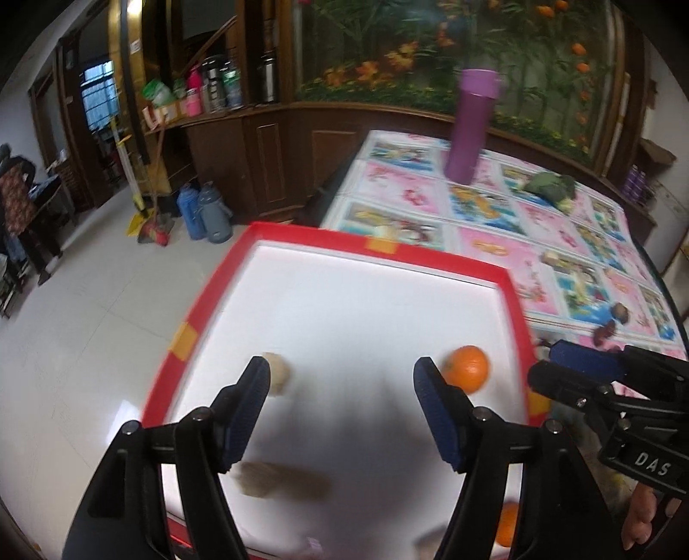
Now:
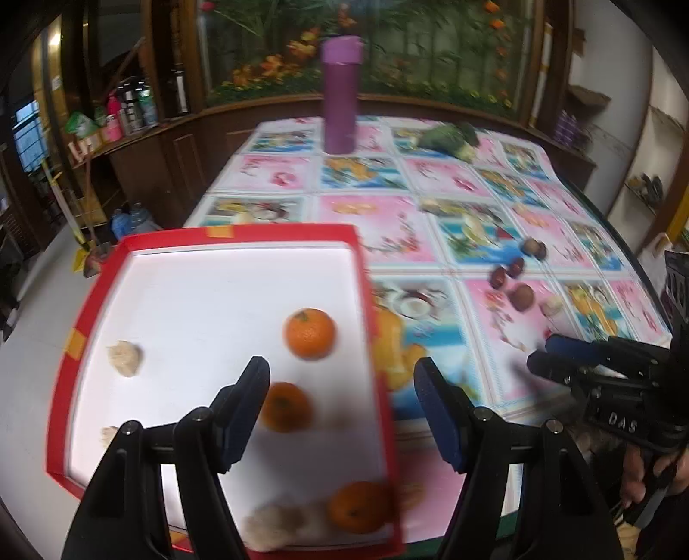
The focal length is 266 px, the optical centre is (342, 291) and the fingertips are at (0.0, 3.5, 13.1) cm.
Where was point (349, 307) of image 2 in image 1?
[502, 348]
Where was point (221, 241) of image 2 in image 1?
[379, 255]
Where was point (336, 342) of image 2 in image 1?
[490, 380]
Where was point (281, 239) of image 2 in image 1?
[442, 268]
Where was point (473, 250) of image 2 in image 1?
[580, 307]
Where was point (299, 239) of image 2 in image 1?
[460, 272]
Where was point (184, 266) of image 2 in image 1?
[328, 272]
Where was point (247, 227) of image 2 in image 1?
[411, 248]
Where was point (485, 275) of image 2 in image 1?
[589, 332]
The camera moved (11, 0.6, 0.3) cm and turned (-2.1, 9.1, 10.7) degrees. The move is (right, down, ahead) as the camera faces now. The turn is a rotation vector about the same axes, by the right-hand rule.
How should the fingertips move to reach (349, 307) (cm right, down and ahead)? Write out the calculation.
Match in image 1: (502, 348)
Lens distortion: too large to triangulate
Depth ~ 21.8 cm
Right of the camera = (x - centre x) * depth / focal length = (349 - 342) * 21.8 / 266 = 0.6 cm
Down from the camera = (y - centre y) * depth / focal length = (307 - 291) * 21.8 / 266 = 1.3 cm
Offset = (right, down, depth) - fingertips = (0.6, 1.3, 21.8) - (0.0, 3.5, 13.1) = (0.6, -2.2, 8.7) cm
Between the fingers? no
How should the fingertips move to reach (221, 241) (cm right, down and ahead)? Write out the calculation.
Match in image 1: (379, 255)
Lens distortion: too large to triangulate
Depth ~ 24.6 cm
Right of the camera ~ -12.2 cm
Down from the camera ~ -5.1 cm
Offset = (right, down, depth) - fingertips = (-12.2, -5.1, 24.6) - (0.0, 3.5, 13.1) = (-12.2, -8.6, 11.5) cm
Between the fingers? no
